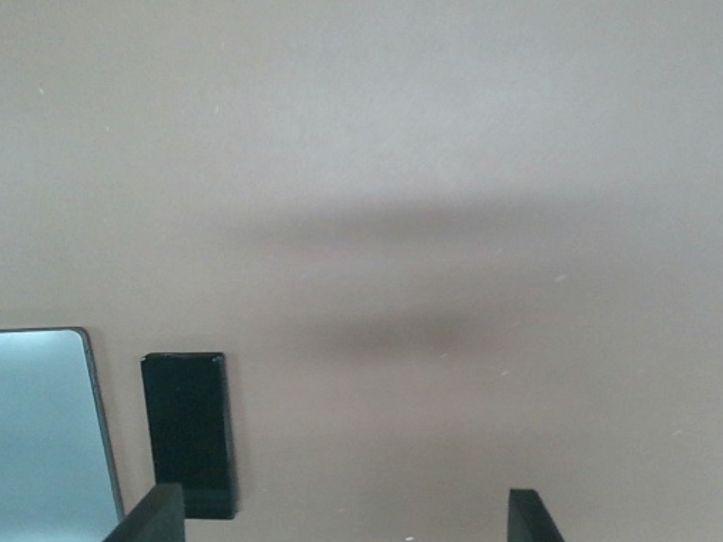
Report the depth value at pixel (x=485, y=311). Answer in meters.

0.456 meters from the camera.

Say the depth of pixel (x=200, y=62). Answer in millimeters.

Roughly 439 millimeters from the viewpoint.

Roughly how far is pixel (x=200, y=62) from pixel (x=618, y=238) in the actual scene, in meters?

0.357 meters

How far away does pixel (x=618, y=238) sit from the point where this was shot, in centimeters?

I'd say 43.6 centimeters.

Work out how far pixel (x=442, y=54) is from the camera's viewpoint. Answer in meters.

Estimated at 0.423 meters.

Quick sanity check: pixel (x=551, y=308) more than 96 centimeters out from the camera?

No.

